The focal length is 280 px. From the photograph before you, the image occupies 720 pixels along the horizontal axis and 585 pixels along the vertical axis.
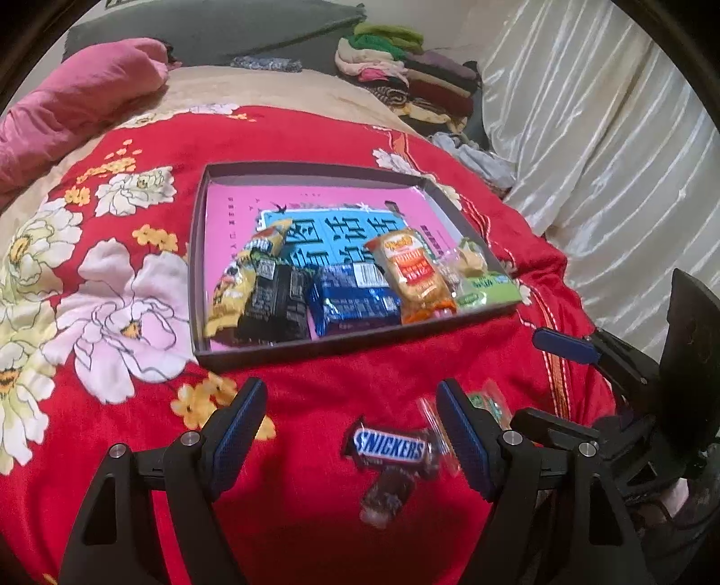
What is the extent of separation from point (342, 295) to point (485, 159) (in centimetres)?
150.7

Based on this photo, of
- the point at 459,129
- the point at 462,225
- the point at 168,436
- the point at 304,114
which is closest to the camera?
the point at 168,436

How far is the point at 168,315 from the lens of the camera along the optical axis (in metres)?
0.17

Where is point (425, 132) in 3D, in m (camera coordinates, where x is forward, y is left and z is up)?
(1.442, -0.442, 1.096)

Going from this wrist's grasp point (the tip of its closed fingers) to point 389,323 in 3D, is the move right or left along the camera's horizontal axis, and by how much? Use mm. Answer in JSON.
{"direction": "right", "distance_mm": 26}

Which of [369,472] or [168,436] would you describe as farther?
[369,472]

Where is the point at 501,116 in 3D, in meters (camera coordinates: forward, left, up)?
(1.312, -0.966, 1.263)

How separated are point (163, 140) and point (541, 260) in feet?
2.08

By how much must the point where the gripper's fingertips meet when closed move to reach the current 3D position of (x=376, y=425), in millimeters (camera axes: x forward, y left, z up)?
(34, -15, -39)

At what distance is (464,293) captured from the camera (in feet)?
0.75

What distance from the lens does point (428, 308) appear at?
213mm

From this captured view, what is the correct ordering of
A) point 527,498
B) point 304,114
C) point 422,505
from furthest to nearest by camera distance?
1. point 304,114
2. point 422,505
3. point 527,498

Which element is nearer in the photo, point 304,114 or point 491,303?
point 491,303

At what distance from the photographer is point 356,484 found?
0.478 ft

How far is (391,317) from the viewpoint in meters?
0.20

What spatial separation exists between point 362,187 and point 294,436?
0.998 feet

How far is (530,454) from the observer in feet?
0.20

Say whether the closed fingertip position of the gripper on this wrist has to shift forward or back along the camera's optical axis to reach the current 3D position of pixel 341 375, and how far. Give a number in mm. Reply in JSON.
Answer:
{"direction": "forward", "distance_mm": 46}

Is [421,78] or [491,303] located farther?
[421,78]

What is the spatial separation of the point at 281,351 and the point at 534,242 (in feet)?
1.54

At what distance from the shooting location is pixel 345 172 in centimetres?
32.3

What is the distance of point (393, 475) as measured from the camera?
0.14 metres

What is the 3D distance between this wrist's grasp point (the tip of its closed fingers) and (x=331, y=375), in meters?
0.05

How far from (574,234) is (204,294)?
1745mm

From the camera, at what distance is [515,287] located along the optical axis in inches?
10.37

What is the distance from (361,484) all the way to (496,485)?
0.370 feet

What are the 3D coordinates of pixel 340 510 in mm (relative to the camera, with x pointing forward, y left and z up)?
(132, 8, -119)
